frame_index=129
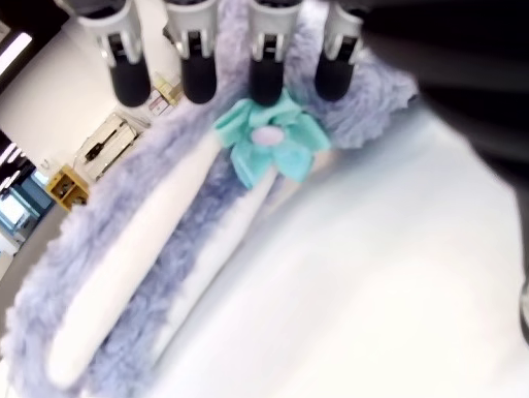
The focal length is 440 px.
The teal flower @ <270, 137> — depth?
17.0 centimeters.

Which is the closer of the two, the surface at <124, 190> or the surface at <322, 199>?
The surface at <124, 190>.

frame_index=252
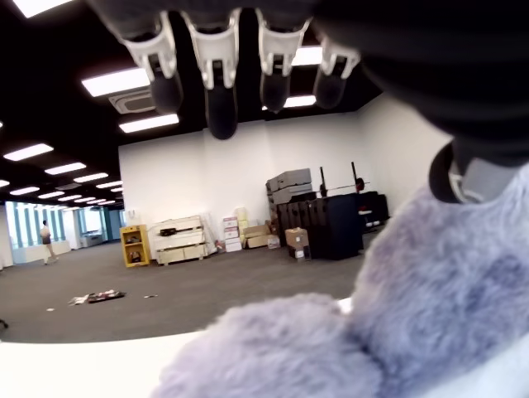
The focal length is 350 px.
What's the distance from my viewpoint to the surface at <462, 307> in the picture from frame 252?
9.5 centimeters.

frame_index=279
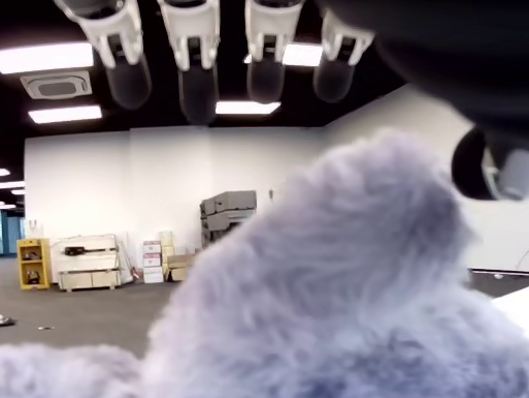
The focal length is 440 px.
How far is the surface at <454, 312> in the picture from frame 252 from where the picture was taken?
9.5 centimeters.

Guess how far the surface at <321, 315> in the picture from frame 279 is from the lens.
8.4 centimeters.

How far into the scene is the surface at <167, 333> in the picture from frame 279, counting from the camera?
9.2 centimeters.

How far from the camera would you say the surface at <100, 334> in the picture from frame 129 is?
15.4 centimeters.

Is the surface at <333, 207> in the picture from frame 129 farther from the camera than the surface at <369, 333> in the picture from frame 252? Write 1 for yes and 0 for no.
1

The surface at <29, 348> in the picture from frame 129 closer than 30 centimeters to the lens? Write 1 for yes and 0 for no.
1

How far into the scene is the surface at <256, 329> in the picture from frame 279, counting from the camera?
8.4 centimeters.

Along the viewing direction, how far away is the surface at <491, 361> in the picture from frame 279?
8.8 centimeters.

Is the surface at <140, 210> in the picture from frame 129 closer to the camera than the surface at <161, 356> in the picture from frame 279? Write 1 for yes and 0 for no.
0

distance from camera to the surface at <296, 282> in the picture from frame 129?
15.3 centimeters.

